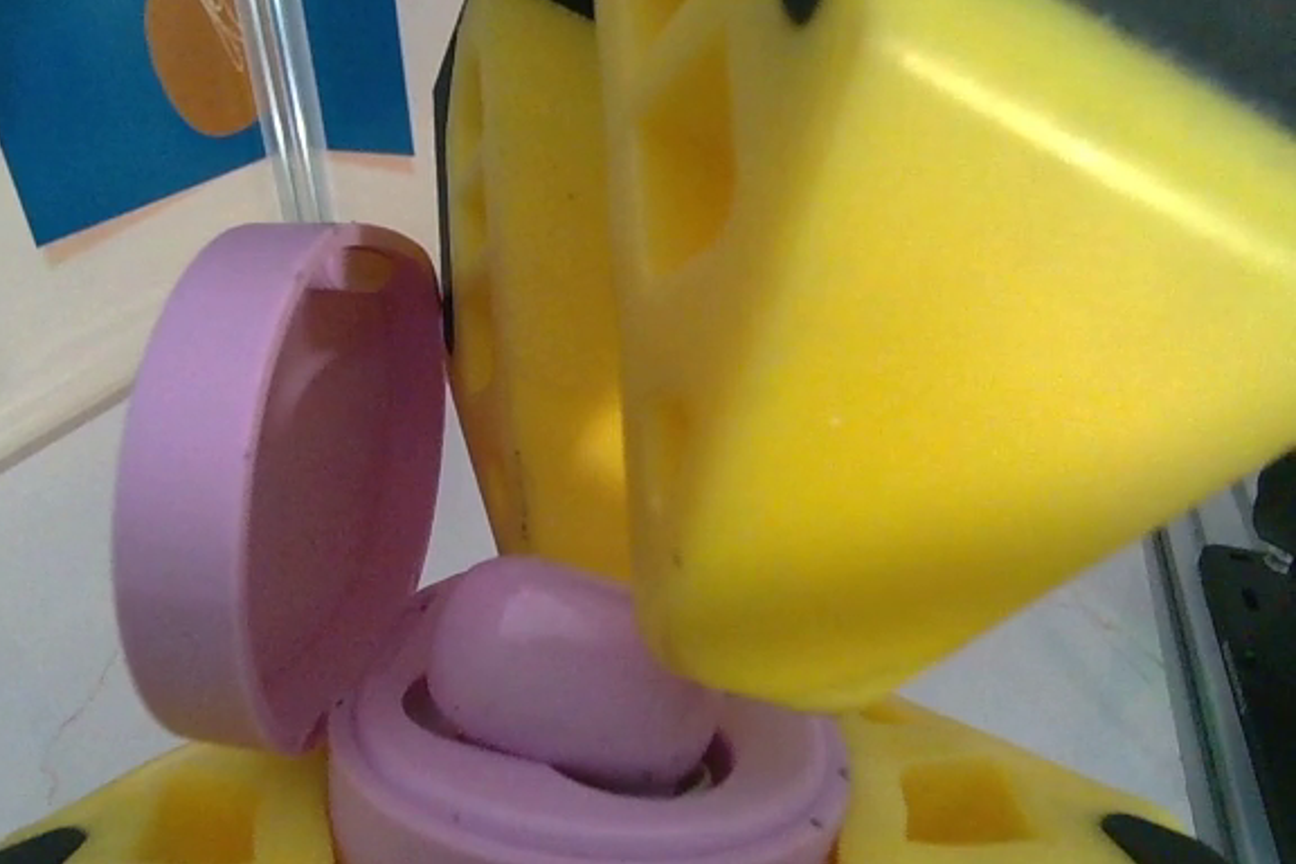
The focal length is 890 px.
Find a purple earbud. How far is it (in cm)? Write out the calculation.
Pixel: (565, 676)
Edges: (438, 627), (719, 721)
Size in pixels = √((719 - 438)² + (721 - 627)²) = 296 px
Physical size ≈ 2.0 cm
Distance = focal length · physical size / size in pixels = 890 · 2.0 / 296 = 6.0 cm
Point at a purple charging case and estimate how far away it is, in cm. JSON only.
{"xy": [577, 817], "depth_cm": 5.0}
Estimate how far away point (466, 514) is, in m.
0.540
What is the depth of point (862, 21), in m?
0.031
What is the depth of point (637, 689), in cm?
5.8
